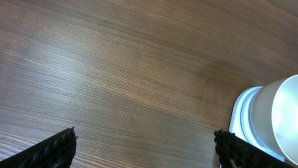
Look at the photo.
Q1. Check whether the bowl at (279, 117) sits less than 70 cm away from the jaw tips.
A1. Yes

